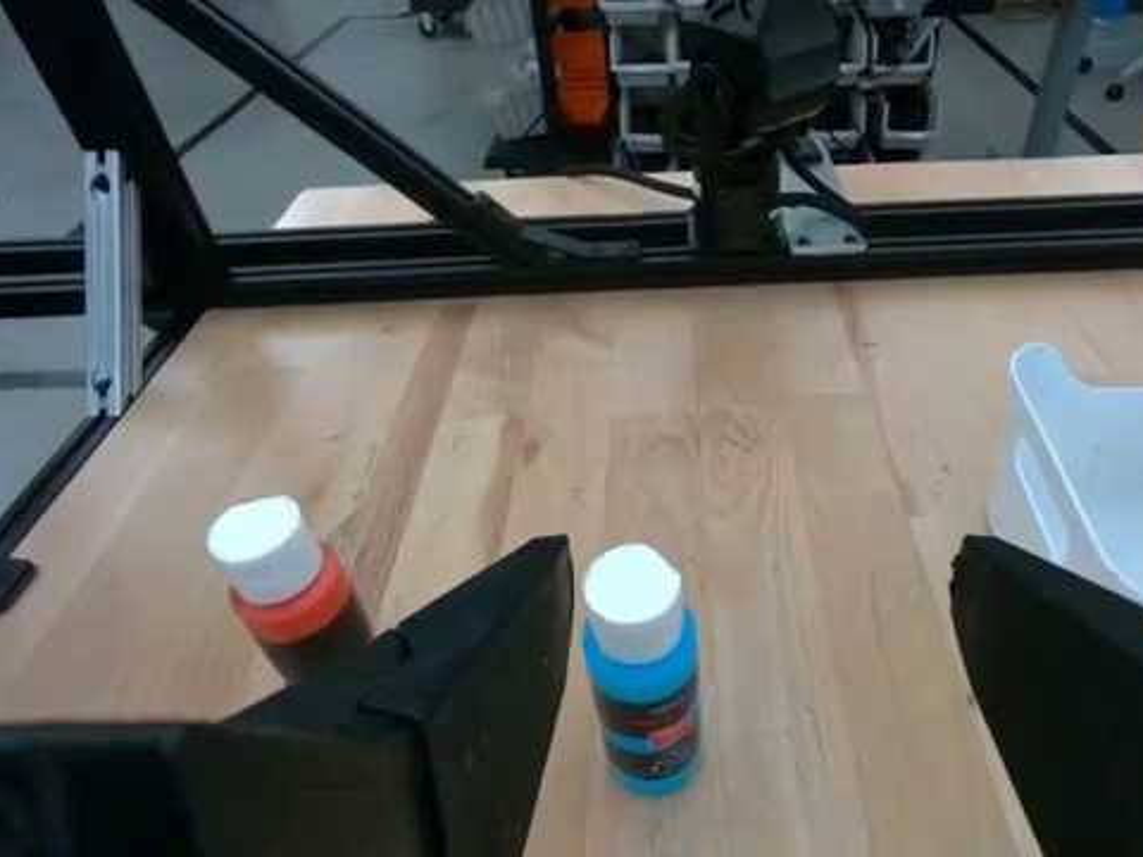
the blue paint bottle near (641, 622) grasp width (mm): 31
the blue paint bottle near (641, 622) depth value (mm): 204
